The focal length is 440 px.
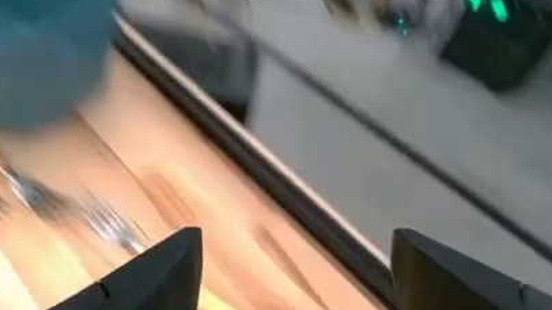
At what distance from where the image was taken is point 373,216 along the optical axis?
1.57 meters

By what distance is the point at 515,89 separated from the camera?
2.37 m

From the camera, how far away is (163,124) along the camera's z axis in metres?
0.48

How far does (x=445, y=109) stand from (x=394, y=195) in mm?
658

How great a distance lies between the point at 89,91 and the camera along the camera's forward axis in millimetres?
461

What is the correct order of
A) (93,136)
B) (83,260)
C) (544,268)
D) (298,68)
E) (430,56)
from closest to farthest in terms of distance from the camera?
(83,260) < (93,136) < (544,268) < (298,68) < (430,56)

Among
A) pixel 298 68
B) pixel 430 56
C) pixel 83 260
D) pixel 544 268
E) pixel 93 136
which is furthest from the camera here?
pixel 430 56

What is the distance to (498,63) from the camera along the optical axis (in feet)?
7.55

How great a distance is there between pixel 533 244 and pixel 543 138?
702 mm

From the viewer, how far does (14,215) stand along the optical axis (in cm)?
36.0

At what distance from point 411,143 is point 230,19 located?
3.602 feet

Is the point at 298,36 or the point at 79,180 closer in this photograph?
the point at 79,180

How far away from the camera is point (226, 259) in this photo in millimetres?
381

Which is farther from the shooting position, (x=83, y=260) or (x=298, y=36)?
(x=298, y=36)

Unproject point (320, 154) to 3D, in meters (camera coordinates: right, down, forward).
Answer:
(0.171, -0.001, 1.737)

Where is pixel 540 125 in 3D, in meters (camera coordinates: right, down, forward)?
(1.278, -0.139, 2.181)

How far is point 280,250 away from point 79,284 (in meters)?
0.17

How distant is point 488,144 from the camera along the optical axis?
1.97 metres

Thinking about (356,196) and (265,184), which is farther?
(356,196)

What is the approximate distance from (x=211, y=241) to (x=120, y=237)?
7.9cm

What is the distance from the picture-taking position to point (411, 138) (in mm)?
1873

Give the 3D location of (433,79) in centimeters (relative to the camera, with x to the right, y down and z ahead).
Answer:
(78.9, -37.8, 226.7)

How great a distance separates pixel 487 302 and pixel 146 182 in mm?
385
